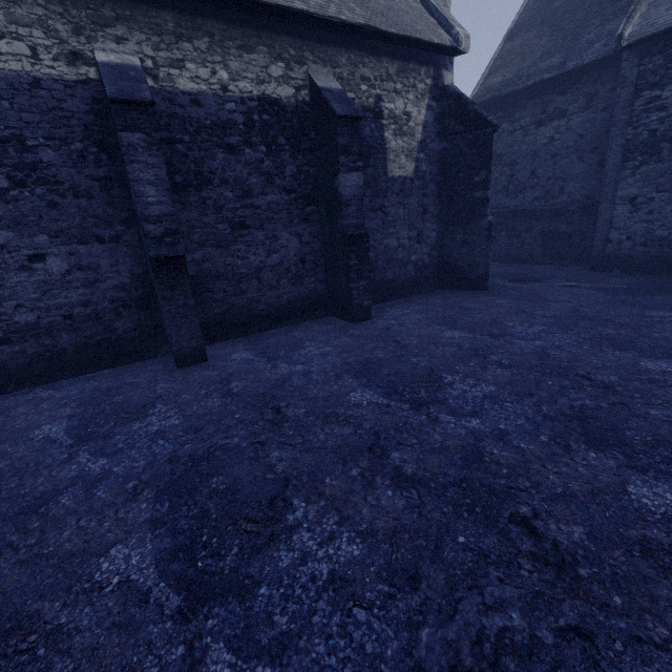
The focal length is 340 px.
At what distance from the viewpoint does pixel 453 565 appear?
2580 mm

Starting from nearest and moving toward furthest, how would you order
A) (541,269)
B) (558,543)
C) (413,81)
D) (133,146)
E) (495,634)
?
(495,634) < (558,543) < (133,146) < (413,81) < (541,269)

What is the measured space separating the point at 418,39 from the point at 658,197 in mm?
8996

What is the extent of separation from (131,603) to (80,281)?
620 cm

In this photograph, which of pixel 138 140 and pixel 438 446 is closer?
pixel 438 446

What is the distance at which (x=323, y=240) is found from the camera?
360 inches

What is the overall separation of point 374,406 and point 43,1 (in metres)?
8.46

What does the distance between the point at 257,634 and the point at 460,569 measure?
1.51 meters

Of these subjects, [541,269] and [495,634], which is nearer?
[495,634]

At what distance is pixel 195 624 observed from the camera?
7.69 ft

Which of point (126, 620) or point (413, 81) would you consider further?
point (413, 81)

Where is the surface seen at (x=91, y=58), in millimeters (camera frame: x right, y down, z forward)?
(-4337, -4934, 5969)

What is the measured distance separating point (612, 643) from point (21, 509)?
17.0 ft

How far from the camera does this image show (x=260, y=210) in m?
8.09

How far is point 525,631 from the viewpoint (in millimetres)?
2141

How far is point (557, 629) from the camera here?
2.14m

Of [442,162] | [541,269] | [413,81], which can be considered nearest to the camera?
[413,81]

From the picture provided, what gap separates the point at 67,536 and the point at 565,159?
57.7 ft

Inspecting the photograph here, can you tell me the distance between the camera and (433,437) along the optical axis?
4.08m

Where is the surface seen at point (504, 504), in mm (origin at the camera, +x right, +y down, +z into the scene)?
(1540, 1540, 3070)

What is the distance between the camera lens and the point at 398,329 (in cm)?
812

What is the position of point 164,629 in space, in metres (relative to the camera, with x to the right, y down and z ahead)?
(-1.19, 2.03, 2.33)

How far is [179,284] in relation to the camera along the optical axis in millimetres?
6484
